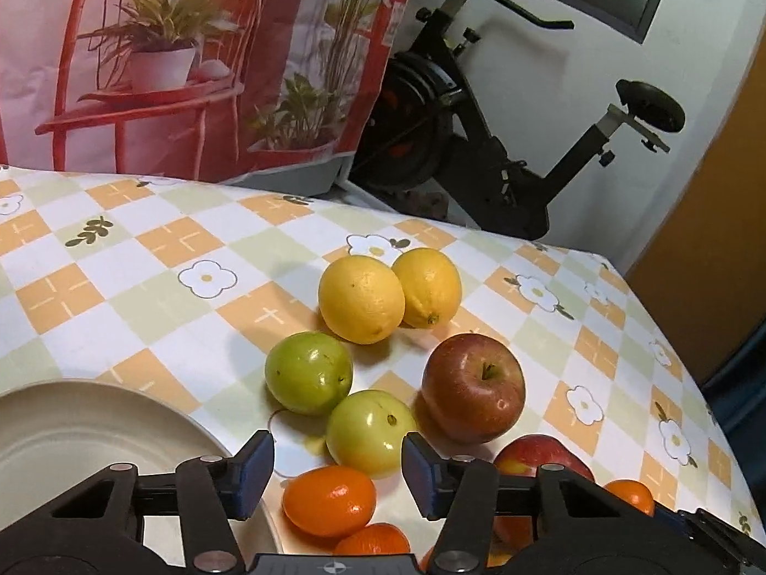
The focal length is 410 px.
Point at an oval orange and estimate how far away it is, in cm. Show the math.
Location: (333, 501)
Edge pixels: (282, 501), (376, 501)
Apparent size = 376 − 282 = 94 px
True size ≈ 4.4 cm
Distance from the camera = focal length × true size ÷ apparent size = 410 × 4.4 ÷ 94 = 19.2 cm
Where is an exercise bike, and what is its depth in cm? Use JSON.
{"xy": [409, 144], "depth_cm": 122.9}
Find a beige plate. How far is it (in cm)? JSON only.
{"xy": [34, 442], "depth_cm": 17.0}
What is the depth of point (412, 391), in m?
0.27
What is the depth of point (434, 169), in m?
1.25
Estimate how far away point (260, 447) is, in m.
0.13
